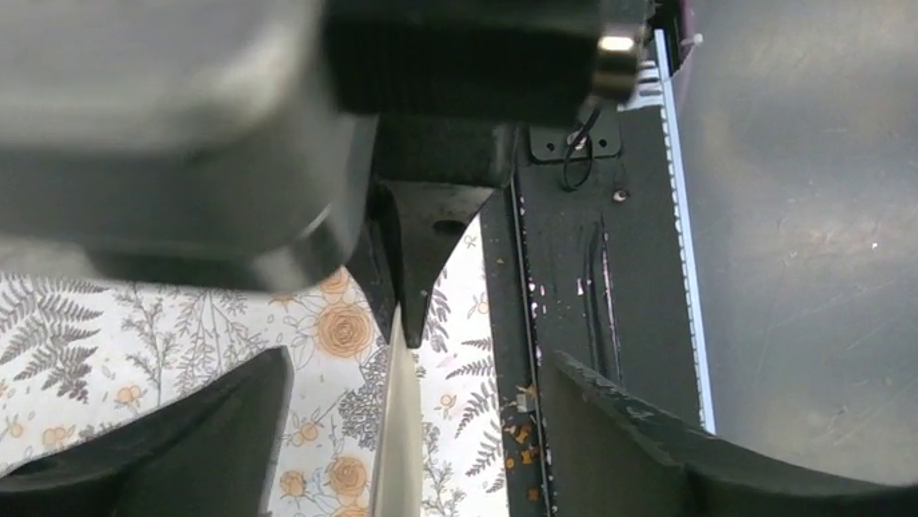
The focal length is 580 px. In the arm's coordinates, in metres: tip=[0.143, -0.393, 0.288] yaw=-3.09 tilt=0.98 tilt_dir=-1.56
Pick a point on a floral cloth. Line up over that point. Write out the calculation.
Floral cloth: pixel (8, 364)
Where the gripper would land: (392, 355)
Gap right in the image ≈ -0.276 m
Gap up in the image ≈ -0.007 m
Image right, in the arm's axes = (cos(yaw), sin(yaw)) = (cos(-3.09), sin(-3.09)) = (-0.999, -0.052)
Image up, in the arm's axes = (-sin(yaw), cos(yaw)) = (0.052, -0.999)
Move = gap right * image right + gap up * image up = -0.276 * (-0.999, -0.052) + (-0.007) * (0.052, -0.999) = (0.275, 0.021) m
Target = tip + move = (0.143, -0.393) + (0.275, 0.021) = (0.418, -0.372) m
Distance to move = sqrt(0.275^2 + 0.021^2) = 0.276 m
Lined up to begin with (within 0.02 m)? 0.276 >= 0.02, so no
